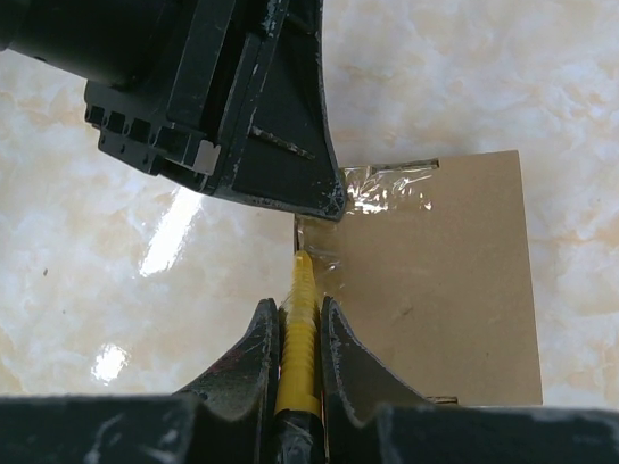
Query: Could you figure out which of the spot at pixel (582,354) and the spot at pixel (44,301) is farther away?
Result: The spot at pixel (44,301)
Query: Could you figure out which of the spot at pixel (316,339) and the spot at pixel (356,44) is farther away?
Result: The spot at pixel (356,44)
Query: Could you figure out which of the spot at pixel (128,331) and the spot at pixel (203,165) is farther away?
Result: The spot at pixel (128,331)
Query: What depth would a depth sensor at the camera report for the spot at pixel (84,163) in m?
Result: 0.295 metres
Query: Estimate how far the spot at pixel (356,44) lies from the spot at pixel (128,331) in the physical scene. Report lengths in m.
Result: 0.227 metres
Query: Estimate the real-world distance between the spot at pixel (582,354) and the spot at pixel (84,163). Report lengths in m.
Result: 0.322 metres
